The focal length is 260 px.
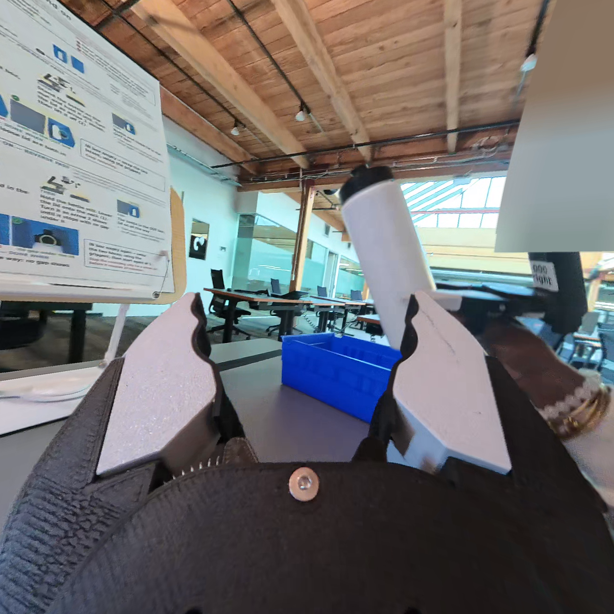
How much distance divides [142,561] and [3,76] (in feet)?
1.78

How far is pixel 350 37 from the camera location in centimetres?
258.1

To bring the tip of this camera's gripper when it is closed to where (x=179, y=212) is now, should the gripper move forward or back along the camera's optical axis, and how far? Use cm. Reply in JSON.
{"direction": "forward", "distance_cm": 37.0}

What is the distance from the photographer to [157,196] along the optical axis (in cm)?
47.2

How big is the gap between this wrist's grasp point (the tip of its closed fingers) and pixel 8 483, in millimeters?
319

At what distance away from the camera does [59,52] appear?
37.4 cm

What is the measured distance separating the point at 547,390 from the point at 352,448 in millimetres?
230

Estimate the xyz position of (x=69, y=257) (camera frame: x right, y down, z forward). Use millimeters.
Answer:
(-322, -67, 350)

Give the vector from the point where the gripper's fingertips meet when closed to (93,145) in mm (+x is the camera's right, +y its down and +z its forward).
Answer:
(-323, -236, 247)

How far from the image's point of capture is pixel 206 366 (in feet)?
0.26

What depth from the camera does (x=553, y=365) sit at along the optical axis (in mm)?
256

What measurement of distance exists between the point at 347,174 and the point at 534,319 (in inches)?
197.41

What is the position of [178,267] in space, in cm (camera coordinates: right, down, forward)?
(-24.9, -7.7, 50.1)

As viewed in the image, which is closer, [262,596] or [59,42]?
[262,596]

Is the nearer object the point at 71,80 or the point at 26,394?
the point at 26,394

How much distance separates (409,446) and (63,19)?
0.69 m

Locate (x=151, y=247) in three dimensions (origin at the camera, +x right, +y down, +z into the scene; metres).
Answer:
(-0.274, -0.105, 0.453)

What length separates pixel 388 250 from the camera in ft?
0.90

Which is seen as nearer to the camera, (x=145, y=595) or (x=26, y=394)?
(x=145, y=595)

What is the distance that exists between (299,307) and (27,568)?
331.8 cm

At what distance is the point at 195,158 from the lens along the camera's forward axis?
4837 mm

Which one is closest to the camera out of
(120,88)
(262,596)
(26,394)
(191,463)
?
(262,596)

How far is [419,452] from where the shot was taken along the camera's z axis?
0.213ft

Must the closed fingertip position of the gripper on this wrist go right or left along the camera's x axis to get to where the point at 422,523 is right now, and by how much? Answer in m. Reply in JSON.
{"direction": "right", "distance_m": 0.021}

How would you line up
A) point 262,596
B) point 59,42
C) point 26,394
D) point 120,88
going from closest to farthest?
point 262,596 → point 26,394 → point 59,42 → point 120,88

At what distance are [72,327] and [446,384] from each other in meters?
2.20

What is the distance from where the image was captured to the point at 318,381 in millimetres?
488
